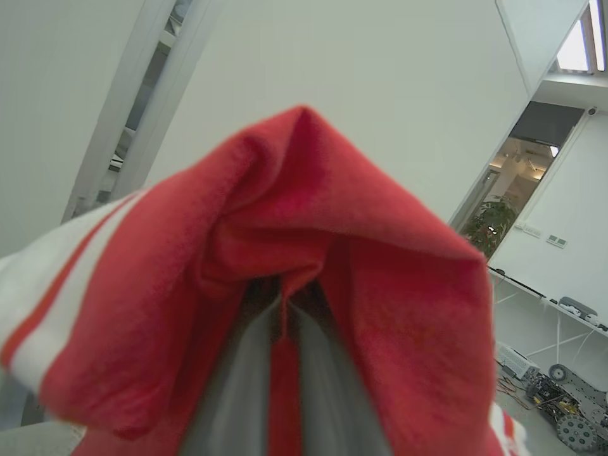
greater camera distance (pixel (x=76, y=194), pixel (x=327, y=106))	pixel (x=327, y=106)
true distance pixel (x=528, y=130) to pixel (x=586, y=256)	4.7 feet
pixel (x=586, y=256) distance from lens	9.6 feet
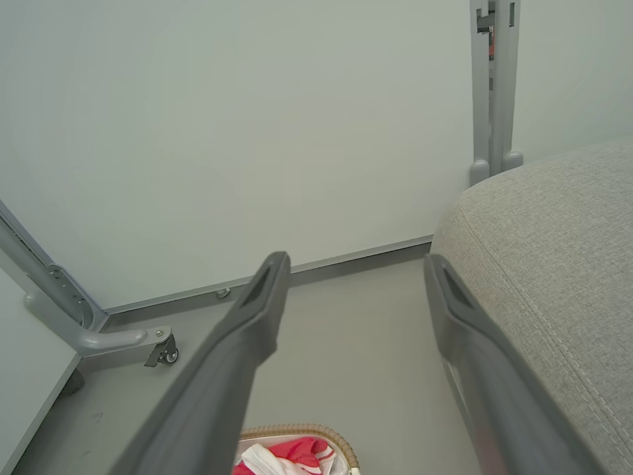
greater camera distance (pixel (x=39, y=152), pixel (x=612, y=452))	pixel (x=39, y=152)
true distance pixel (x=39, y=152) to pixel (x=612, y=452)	2.9 feet
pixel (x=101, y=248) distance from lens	2.5 feet
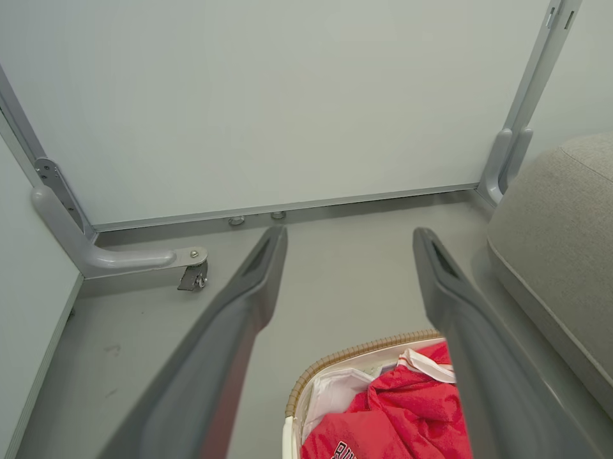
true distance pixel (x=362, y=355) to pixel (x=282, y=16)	1.7 feet
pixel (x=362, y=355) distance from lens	1.3 feet
